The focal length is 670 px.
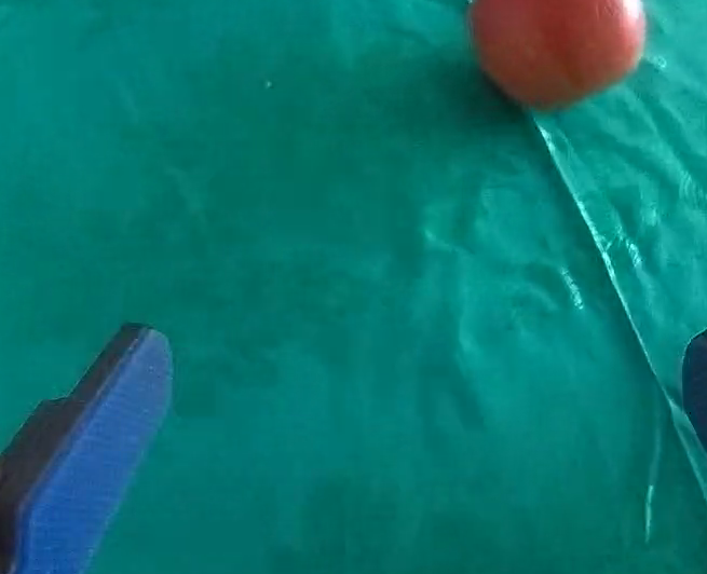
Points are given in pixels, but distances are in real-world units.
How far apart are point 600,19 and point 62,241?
0.203 meters

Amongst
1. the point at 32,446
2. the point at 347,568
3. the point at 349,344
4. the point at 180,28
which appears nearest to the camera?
the point at 32,446

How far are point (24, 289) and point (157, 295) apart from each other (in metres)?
0.049

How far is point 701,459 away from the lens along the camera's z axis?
0.184 metres

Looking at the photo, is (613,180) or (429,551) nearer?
(429,551)

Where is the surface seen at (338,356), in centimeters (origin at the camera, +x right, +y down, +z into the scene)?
(-0.5, 2.1, 20.3)

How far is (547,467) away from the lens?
7.30 inches

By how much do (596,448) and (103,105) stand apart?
222 millimetres

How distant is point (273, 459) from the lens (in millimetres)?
187

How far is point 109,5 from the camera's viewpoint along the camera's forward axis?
28.4cm

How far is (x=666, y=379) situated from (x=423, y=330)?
81 mm

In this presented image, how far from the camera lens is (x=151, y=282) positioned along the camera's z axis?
21.4 centimetres

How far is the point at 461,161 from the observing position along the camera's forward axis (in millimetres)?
241

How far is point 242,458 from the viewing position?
18.7 cm

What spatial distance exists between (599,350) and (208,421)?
0.402 ft

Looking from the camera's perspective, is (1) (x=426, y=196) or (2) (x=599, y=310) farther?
(1) (x=426, y=196)

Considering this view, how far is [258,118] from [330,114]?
0.093 ft

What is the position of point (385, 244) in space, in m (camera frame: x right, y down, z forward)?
(0.011, -0.014, 0.223)

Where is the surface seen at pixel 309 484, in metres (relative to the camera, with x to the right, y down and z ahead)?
(-0.013, 0.057, 0.184)

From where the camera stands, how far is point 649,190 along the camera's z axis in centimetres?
23.6

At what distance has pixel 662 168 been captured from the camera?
0.241 metres

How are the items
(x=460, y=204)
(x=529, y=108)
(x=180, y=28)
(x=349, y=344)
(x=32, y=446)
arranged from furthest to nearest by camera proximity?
(x=180, y=28)
(x=529, y=108)
(x=460, y=204)
(x=349, y=344)
(x=32, y=446)

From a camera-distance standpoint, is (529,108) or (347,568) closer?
(347,568)
